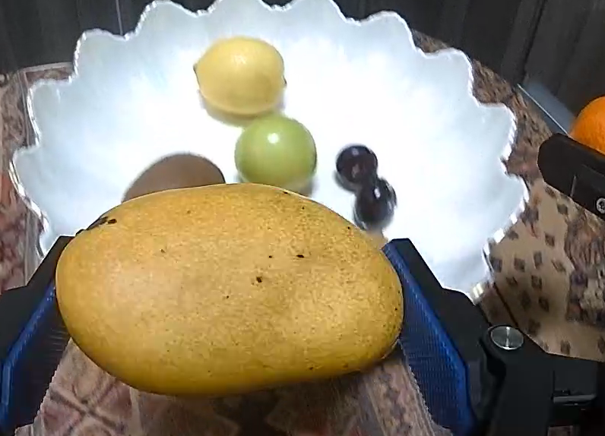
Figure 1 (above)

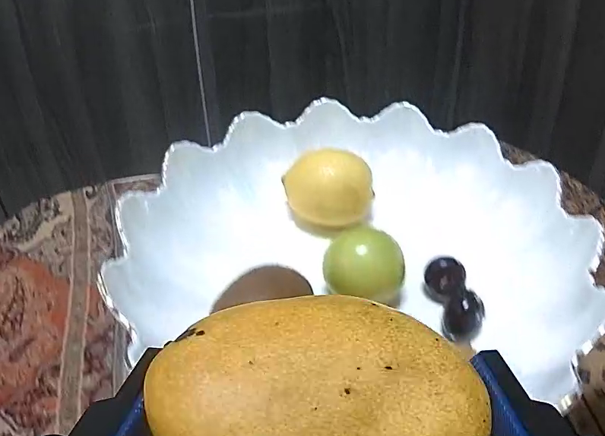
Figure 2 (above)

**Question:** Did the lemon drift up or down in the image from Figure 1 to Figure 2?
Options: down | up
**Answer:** down

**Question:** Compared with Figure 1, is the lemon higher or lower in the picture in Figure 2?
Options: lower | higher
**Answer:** lower

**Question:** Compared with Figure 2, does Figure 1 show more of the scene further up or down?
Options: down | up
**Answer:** down

